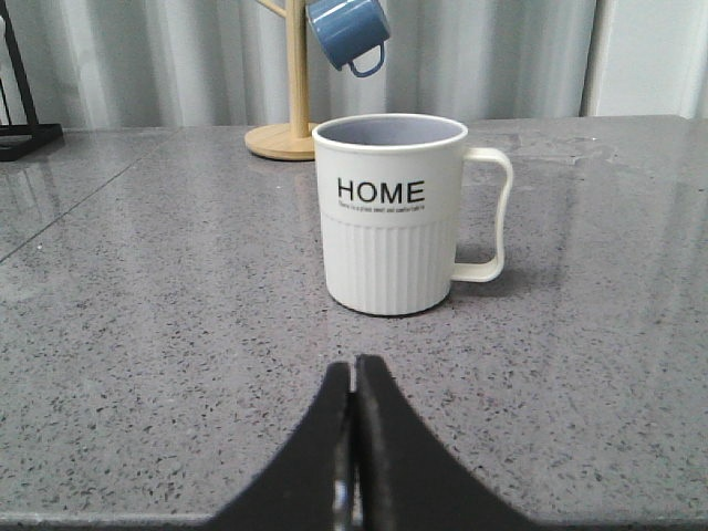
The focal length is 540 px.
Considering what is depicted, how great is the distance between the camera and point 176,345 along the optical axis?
11.08 inches

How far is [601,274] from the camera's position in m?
0.342

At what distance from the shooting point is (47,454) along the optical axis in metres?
0.217

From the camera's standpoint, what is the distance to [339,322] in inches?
11.77

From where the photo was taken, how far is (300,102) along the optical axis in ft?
2.013

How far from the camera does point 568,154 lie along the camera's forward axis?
592mm

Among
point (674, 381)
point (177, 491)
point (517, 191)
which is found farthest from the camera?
point (517, 191)

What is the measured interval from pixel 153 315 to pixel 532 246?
25.4 cm

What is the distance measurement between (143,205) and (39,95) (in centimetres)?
40.4

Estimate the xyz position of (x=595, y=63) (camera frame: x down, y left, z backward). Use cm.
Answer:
(-25.6, -33.2, -74.5)

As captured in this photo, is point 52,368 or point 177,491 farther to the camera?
point 52,368

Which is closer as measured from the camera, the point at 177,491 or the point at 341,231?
the point at 177,491

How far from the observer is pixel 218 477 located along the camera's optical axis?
8.03 inches

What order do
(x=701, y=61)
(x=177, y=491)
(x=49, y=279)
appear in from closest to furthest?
(x=177, y=491) → (x=49, y=279) → (x=701, y=61)

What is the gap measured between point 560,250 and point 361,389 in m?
0.313

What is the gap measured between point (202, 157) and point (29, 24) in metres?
0.330

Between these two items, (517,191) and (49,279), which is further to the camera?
(517,191)

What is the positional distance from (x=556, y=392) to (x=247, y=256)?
21.9 cm

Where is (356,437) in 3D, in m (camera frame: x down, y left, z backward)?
(0.030, -0.001, -0.089)

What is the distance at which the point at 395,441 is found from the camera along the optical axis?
8.0 cm

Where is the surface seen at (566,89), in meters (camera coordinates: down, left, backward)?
(-0.227, -0.300, -0.762)

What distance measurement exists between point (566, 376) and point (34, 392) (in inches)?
9.60

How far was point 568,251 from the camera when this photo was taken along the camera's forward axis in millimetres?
373
